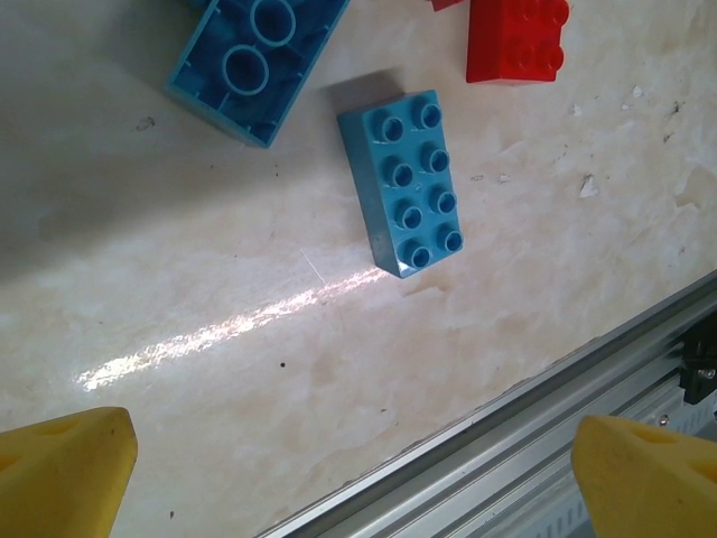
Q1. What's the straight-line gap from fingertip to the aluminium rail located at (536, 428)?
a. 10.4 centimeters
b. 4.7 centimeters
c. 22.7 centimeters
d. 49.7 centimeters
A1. c

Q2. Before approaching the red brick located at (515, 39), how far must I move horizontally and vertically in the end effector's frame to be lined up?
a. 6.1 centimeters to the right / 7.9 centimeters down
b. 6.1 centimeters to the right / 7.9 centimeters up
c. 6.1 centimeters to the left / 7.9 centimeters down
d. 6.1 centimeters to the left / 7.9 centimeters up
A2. b

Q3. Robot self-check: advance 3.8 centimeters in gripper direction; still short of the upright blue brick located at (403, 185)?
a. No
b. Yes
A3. b

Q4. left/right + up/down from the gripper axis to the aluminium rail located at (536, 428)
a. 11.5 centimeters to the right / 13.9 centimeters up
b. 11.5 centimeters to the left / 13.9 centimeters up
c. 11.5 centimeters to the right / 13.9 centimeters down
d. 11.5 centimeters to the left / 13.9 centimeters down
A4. c

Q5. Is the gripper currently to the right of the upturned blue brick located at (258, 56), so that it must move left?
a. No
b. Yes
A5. b

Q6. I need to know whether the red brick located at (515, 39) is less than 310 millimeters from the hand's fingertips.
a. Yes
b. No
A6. a

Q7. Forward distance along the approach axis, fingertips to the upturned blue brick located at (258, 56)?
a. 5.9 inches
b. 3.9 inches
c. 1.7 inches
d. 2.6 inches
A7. d

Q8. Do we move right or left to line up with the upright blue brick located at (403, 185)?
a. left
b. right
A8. b

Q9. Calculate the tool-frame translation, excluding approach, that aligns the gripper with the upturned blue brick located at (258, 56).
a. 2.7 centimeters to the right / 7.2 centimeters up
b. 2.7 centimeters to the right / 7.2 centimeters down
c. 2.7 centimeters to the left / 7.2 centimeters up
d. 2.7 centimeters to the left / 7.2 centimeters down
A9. c

